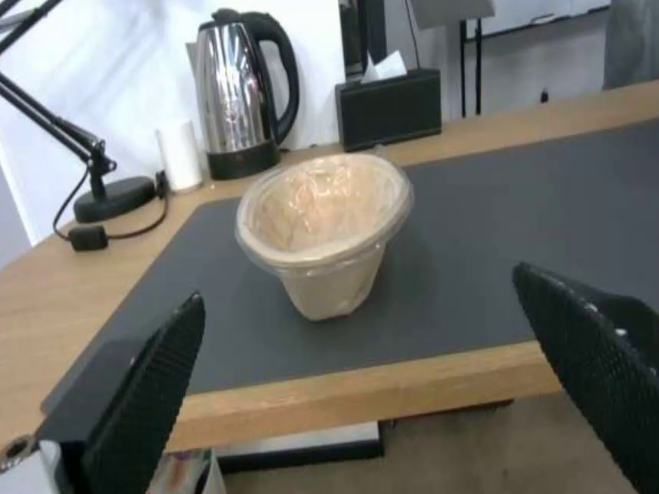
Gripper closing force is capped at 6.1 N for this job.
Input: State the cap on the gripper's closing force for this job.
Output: 6.1 N
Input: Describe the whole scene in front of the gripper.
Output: A pale bowl covered in clear plastic sits on a dark mat on a wooden table, between two black gripper fingers. Behind it are a shiny kettle with a black handle, a white cylinder and a black box with a white tissue sticking out. The black base and arm of a lamp stand on the left.
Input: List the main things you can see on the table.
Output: There is a plastic-covered bowl, a dark mat, a kettle, a white cylinder, a black tissue box and a black lamp.
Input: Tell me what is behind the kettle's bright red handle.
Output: The kettle's handle is black, not red, and a white surface is behind it.
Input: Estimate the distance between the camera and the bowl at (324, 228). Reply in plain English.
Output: I'd estimate 37.8 cm.
